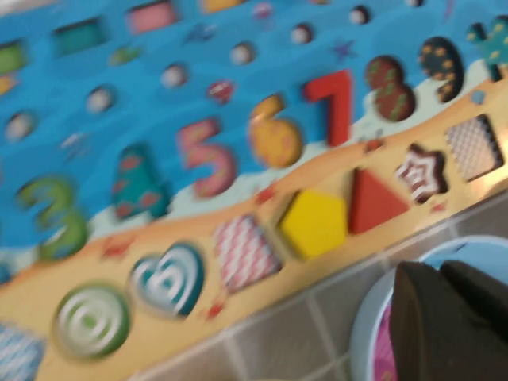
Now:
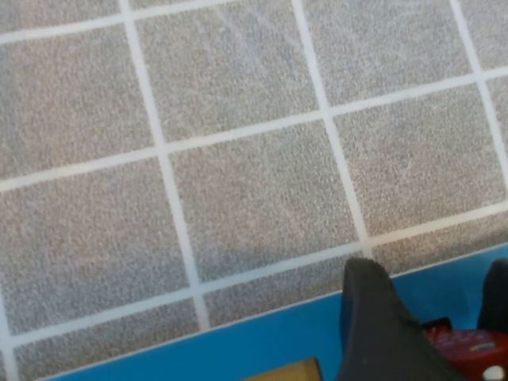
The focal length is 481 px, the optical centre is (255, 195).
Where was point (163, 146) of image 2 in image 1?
out of view
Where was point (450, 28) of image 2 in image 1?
out of view
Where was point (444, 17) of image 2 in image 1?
out of view
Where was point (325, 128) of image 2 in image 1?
out of view
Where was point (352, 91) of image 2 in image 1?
out of view
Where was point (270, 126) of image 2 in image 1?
out of view
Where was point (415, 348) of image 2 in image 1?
on the gripper
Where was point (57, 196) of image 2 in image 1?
out of view
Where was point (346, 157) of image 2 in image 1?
out of view
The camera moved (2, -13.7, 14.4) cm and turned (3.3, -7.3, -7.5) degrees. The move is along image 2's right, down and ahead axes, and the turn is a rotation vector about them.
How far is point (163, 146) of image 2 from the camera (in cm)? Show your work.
Match in image 1: out of view, so can't triangulate
Depth ≈ 13.1 cm
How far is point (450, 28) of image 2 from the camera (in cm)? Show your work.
Match in image 1: out of view, so can't triangulate
Depth ≈ 14.5 cm
